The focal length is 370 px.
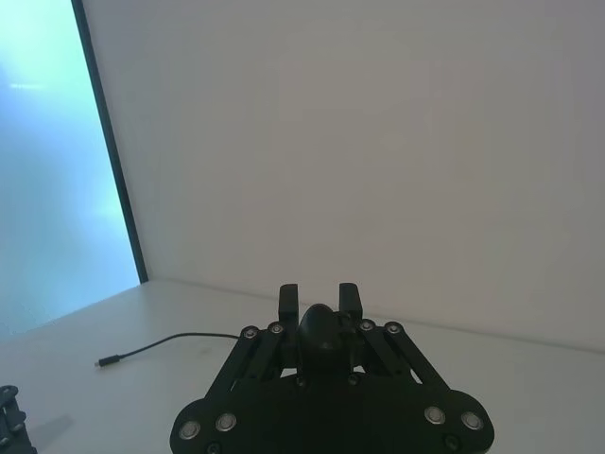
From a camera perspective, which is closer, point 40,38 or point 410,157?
point 410,157

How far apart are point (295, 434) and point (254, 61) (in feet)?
2.126

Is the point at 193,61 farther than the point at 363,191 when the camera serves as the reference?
Yes

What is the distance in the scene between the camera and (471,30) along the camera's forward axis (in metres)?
0.467

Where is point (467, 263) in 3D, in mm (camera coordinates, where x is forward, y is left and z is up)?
(557, -245, -55)

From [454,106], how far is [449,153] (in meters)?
0.064

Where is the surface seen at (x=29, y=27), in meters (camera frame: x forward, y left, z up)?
(0.844, 0.629, 0.456)

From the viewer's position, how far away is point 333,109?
0.593m

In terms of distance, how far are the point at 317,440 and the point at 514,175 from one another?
495 millimetres

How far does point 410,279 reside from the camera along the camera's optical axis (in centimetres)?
61.3

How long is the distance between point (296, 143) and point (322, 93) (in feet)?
0.318

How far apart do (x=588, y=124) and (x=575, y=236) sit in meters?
0.141

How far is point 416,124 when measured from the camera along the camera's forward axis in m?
0.534

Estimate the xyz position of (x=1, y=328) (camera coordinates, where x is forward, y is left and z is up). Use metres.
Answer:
(1.124, 0.925, -0.311)

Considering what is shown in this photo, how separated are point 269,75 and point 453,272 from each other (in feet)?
1.456

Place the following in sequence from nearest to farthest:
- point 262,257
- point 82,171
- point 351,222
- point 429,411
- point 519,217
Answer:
point 429,411 → point 519,217 → point 351,222 → point 262,257 → point 82,171

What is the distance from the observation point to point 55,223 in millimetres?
998

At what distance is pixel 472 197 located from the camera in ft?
1.720

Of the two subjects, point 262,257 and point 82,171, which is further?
point 82,171

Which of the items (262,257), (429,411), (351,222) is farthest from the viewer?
(262,257)

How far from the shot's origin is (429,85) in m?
0.510

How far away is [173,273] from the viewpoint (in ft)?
3.132

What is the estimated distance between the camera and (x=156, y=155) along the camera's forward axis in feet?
2.790
